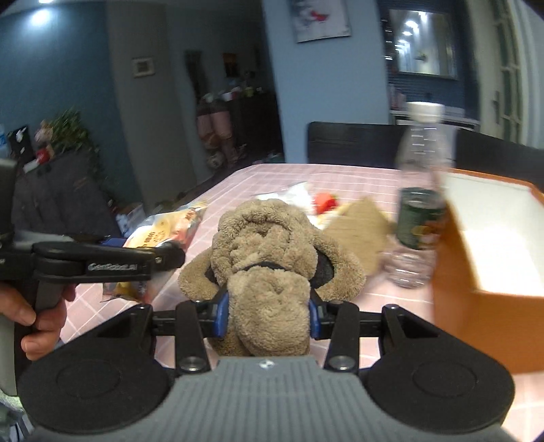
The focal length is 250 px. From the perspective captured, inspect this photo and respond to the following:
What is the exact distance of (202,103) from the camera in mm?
2771

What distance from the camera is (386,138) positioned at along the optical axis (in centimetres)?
69.6

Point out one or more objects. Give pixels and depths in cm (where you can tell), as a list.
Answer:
- clear water bottle [420, 190]
- open orange box [490, 258]
- brown plush toy [269, 258]: 13.6 cm
- tan sponge [364, 224]: 29.4 cm

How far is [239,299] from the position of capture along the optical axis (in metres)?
0.115

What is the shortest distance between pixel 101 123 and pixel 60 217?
0.947 meters

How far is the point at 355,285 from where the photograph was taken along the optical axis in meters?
0.174

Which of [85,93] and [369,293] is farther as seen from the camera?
[85,93]

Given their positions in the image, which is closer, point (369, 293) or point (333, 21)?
point (369, 293)

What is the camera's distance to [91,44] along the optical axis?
1.327 metres

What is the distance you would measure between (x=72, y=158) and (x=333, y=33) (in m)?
2.061

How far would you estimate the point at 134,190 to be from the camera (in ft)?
7.105

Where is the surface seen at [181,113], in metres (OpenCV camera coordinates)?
(-0.962, -1.276, 2.505)

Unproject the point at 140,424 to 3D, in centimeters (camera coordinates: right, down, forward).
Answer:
(-2.6, 3.9, 3.5)

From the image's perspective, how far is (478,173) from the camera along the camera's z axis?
30.8 centimetres

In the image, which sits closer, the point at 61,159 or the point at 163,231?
the point at 163,231

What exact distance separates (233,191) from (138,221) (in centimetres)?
144.9

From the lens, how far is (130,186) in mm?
2111

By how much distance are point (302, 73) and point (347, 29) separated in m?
0.541
